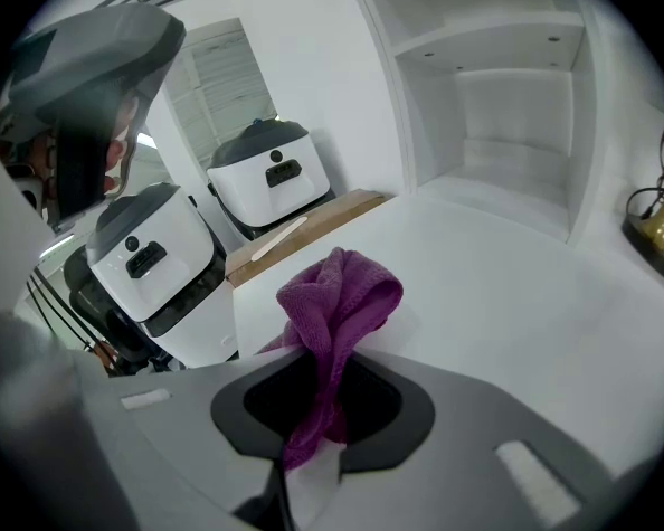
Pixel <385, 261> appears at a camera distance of 187 millimeters.
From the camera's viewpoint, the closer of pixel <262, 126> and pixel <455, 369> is pixel <455, 369>.
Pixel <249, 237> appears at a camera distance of 750 millimeters.
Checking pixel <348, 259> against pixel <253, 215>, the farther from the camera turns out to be pixel <253, 215>.
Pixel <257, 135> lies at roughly 542 millimeters from the camera.
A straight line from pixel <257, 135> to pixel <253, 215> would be 333 millimeters long.
